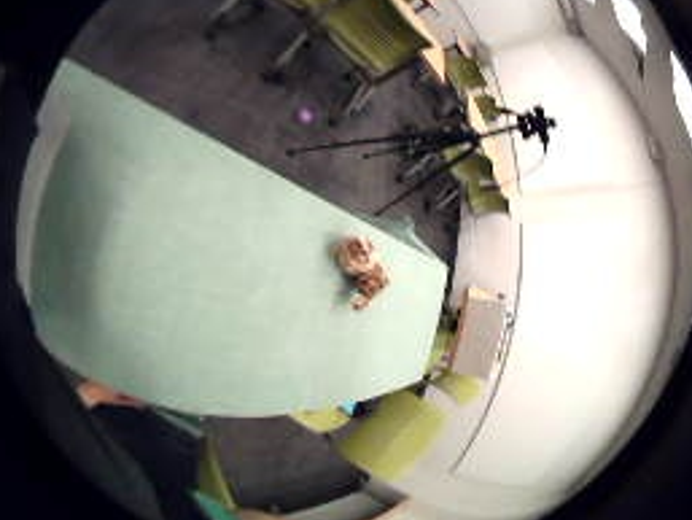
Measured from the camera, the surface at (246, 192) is 289mm away.
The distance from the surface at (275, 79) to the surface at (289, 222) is 1178mm.
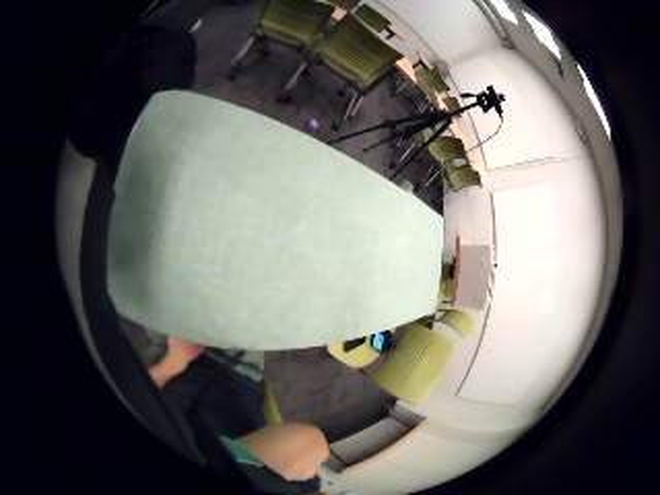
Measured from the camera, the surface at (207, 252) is 205mm away.
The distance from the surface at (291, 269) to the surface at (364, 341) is 816mm.
